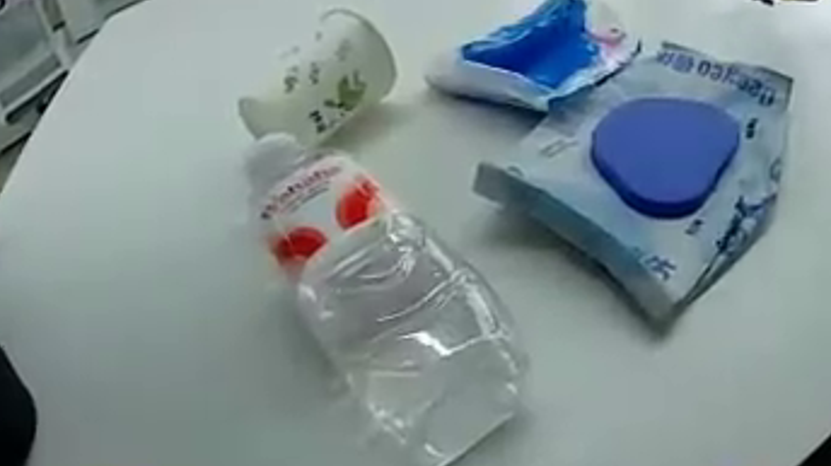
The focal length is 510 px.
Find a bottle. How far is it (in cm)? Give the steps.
Position in the image: (414, 329)
Edge pixels: (310, 330), (444, 244)
Size in the image = √((444 − 310)² + (330 − 244)²) = 159 px
Physical size ≈ 5.3 cm
Depth = focal length × physical size / size in the image = 510 × 5.3 / 159 = 17.0 cm
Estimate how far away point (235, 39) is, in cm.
48.6
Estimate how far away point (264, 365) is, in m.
0.201
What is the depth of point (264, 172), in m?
0.226
